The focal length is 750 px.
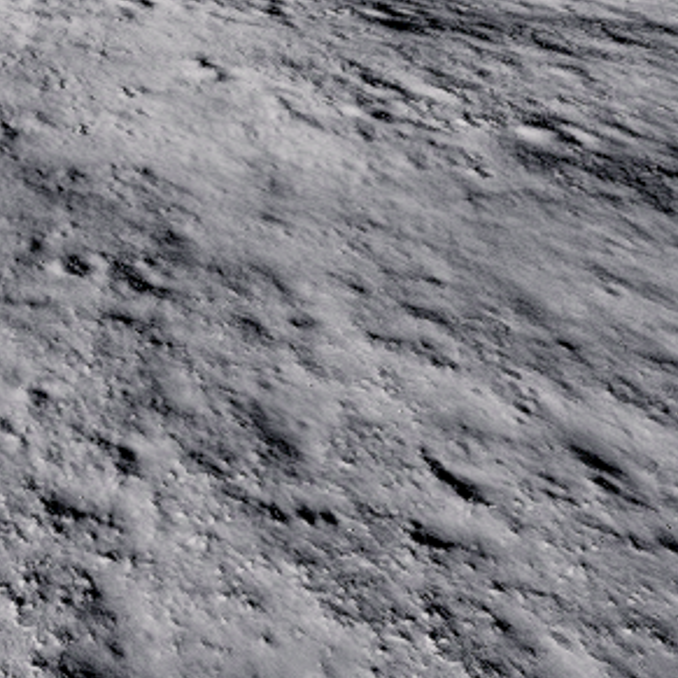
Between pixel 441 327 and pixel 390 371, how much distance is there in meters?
1.64

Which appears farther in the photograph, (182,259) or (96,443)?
(182,259)

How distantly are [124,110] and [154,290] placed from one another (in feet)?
28.6

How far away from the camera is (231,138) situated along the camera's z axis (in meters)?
18.2

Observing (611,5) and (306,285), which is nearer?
(306,285)

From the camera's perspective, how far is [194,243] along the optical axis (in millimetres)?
13600

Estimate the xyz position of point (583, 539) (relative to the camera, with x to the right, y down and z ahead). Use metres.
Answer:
(2.71, 2.33, 8.84)

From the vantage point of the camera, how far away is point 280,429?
377 inches

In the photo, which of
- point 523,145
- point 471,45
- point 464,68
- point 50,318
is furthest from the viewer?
point 471,45

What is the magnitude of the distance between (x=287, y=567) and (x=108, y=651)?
212cm

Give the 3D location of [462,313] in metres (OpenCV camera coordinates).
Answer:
(1.87, -0.31, 12.85)

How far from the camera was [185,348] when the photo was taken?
1079cm

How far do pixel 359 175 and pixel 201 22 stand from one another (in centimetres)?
1330

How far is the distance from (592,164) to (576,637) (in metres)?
14.2

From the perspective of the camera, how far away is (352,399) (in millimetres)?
10394

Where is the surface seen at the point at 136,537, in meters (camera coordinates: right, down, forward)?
(-2.19, 2.13, 7.61)

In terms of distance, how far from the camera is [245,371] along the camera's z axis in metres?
10.5

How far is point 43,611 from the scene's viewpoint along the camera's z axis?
21.6 ft

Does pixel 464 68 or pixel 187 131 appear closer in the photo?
pixel 187 131

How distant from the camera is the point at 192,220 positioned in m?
14.4

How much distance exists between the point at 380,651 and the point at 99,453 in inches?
160

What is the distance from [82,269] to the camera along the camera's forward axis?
40.3ft

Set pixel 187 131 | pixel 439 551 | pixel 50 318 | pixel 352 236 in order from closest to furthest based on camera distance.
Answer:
1. pixel 439 551
2. pixel 50 318
3. pixel 352 236
4. pixel 187 131
